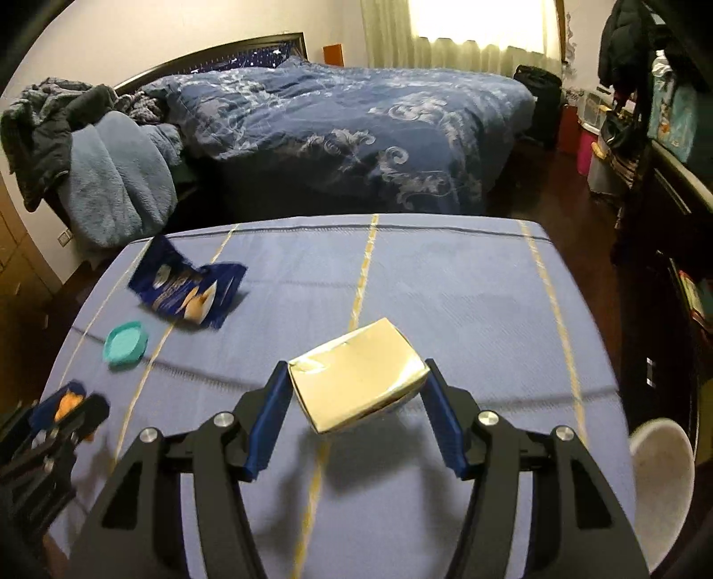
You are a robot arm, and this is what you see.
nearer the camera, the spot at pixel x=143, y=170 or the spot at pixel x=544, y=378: spot at pixel x=544, y=378
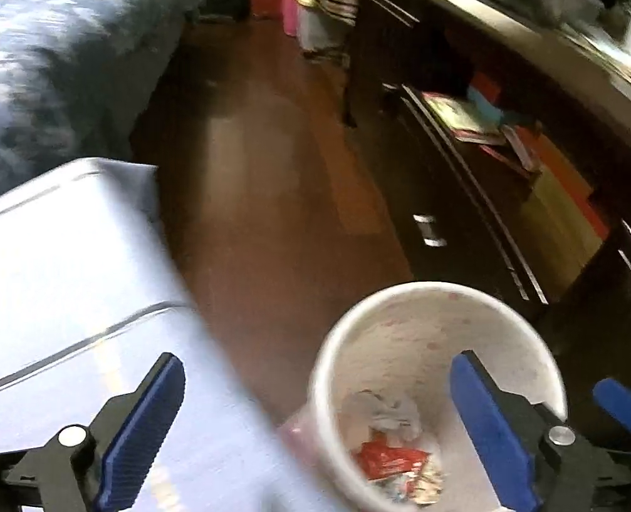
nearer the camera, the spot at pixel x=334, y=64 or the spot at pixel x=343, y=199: spot at pixel x=343, y=199
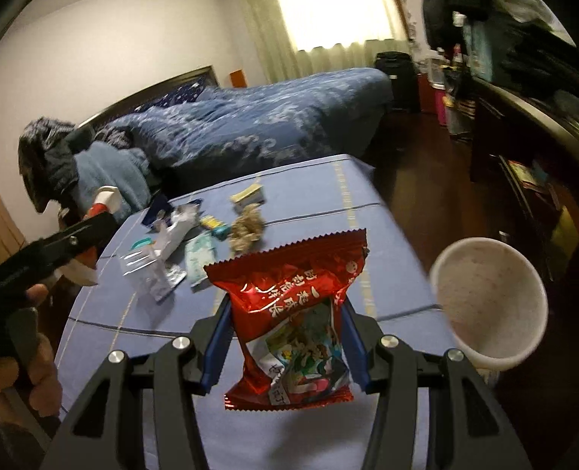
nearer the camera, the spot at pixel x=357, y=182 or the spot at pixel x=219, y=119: spot at pixel x=357, y=182
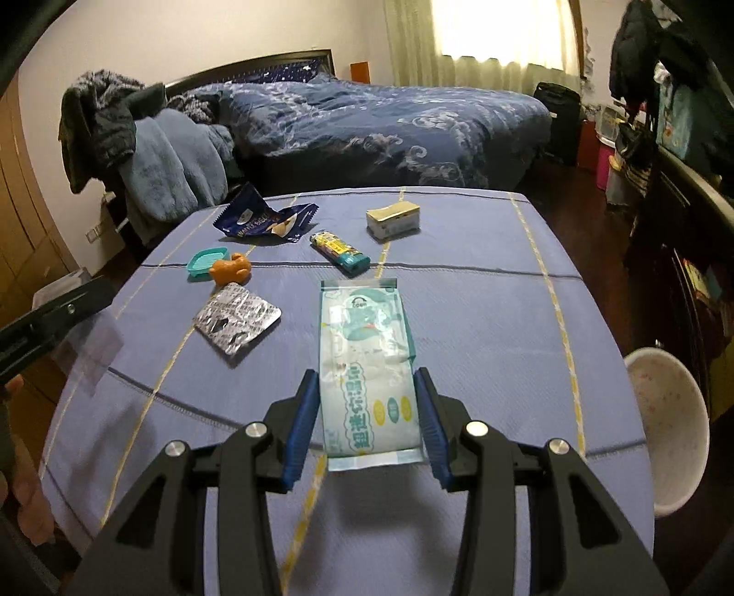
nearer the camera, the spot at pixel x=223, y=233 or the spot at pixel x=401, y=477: spot at pixel x=401, y=477
